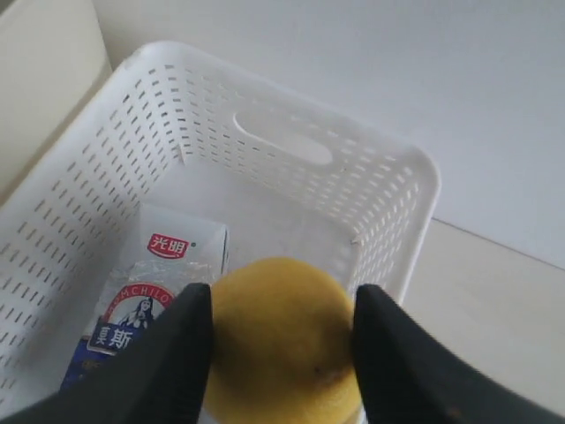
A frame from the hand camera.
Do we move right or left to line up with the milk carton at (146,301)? left
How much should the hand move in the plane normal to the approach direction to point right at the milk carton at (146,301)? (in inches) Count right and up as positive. [-2.3, -1.3]
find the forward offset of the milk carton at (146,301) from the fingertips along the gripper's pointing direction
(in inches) 2.2
